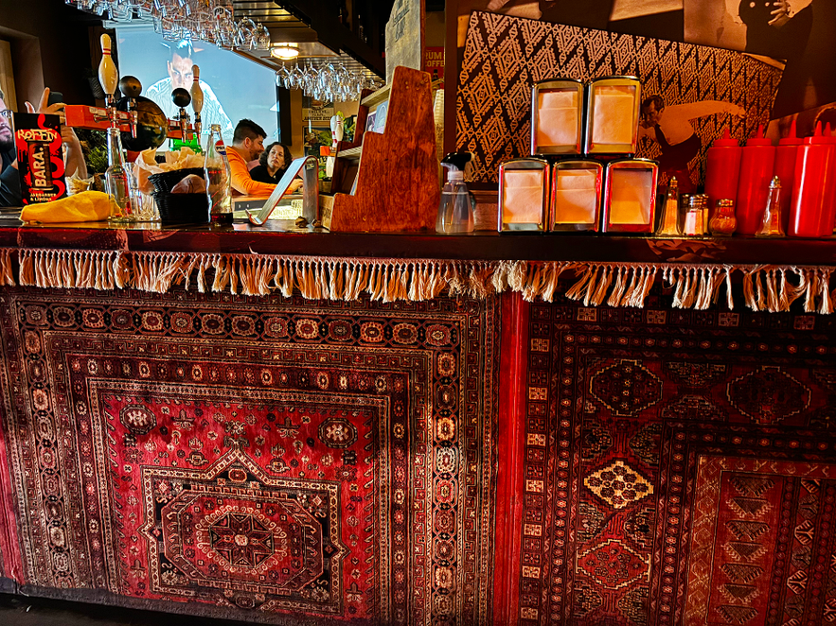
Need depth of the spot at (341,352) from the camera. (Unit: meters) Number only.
1.6
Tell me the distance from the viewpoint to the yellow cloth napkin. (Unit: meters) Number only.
1.6
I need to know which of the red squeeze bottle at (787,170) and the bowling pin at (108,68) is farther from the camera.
bowling pin
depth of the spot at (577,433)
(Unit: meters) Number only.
1.6
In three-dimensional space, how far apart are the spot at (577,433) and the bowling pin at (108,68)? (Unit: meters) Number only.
1.5
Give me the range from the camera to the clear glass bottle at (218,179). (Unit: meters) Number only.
1.7
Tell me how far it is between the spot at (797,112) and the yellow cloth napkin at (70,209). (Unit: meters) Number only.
1.8
